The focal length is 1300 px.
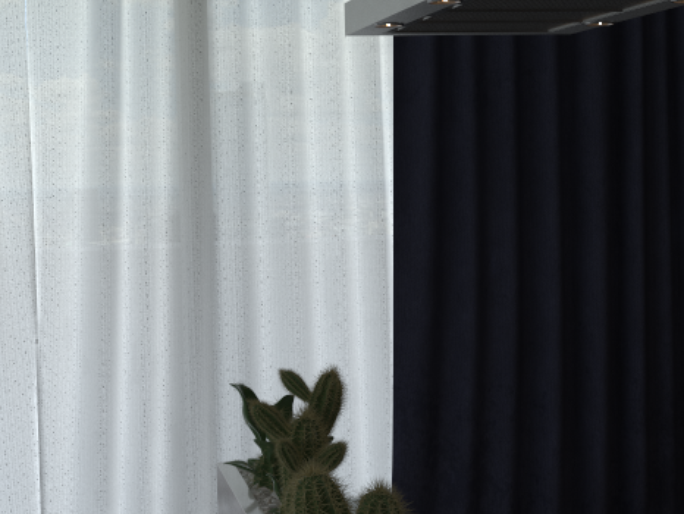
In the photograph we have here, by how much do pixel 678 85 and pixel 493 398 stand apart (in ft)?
3.28

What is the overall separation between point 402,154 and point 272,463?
119 centimetres

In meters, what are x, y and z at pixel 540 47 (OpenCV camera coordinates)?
(0.53, -0.56, 3.46)

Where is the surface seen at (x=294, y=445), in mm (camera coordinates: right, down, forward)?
(-78, 305, 2129)

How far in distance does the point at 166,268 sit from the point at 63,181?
35 cm

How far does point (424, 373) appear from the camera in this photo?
3437 millimetres

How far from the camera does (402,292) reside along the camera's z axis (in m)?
3.42

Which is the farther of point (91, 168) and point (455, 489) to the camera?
point (455, 489)

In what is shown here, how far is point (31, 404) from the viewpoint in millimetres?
3282

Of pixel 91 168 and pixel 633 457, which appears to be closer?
pixel 91 168

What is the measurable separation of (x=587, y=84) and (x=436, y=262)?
0.63m

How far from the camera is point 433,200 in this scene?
3.40 m

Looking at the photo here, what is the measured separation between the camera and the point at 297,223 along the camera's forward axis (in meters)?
3.36

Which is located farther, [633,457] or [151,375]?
[633,457]

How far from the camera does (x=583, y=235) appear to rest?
3.53m

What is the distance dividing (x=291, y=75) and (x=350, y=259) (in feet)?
1.68

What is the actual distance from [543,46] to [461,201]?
471 millimetres

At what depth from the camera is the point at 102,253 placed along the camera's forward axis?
3.24 metres

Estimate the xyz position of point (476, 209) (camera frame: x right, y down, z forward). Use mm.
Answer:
(353, -127, 3423)

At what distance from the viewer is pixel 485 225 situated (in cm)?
347

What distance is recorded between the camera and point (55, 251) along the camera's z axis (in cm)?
326
